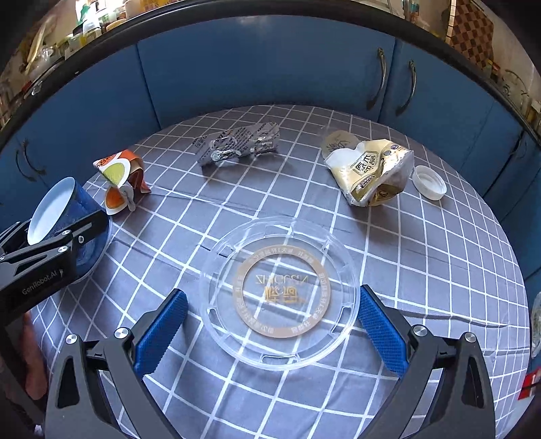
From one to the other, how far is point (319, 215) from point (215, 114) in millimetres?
208

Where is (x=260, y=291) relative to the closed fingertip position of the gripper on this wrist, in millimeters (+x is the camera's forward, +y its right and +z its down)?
(-12, -7, -1)

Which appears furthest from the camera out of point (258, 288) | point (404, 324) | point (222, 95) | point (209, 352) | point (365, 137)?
point (222, 95)

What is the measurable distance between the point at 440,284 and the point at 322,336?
98 millimetres

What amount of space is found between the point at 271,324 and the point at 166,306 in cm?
5.6

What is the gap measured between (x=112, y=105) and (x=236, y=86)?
0.653 ft

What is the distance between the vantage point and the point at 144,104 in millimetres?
226

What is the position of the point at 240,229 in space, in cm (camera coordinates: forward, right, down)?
(14.1, -2.0, 0.0)

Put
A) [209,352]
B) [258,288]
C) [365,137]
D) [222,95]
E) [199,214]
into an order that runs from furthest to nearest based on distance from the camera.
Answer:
[222,95] > [365,137] > [199,214] > [258,288] > [209,352]

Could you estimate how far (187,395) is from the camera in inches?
3.18

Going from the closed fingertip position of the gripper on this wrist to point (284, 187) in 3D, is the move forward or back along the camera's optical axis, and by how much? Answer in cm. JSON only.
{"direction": "forward", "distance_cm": 3.3}

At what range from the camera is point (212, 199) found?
0.157 metres

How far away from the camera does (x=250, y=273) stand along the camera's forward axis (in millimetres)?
123

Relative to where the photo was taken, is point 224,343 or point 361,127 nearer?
point 224,343

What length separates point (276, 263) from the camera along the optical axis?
0.126 m

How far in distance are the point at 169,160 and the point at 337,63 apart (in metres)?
0.259

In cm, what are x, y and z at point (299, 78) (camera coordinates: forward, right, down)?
(23.4, 4.1, -21.2)

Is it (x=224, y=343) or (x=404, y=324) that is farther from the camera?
(x=224, y=343)

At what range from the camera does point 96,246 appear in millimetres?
124

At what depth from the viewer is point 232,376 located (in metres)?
0.089

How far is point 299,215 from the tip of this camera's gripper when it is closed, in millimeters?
53

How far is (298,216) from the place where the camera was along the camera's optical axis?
14.6 centimetres

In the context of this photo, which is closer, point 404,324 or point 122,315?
point 404,324

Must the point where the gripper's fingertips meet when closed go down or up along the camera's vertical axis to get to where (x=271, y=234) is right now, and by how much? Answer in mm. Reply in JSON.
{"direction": "up", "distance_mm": 33}

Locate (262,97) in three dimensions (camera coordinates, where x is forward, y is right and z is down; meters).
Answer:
(0.255, -0.011, -0.190)

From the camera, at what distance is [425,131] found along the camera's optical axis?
0.307 metres

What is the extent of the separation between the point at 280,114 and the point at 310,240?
18.4 centimetres
